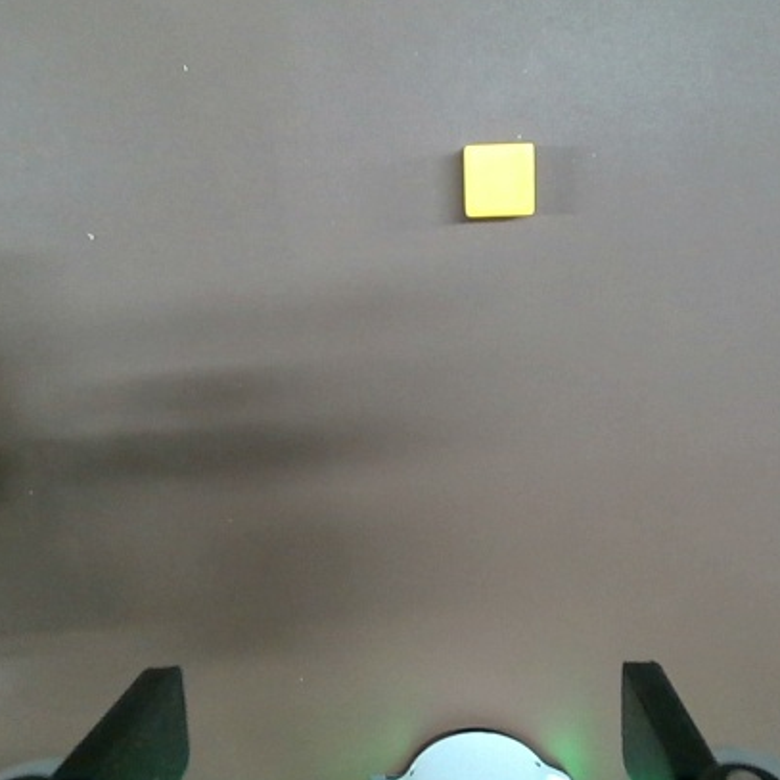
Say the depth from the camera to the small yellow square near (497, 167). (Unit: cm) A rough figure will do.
55 centimetres

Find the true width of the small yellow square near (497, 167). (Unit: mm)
52 millimetres

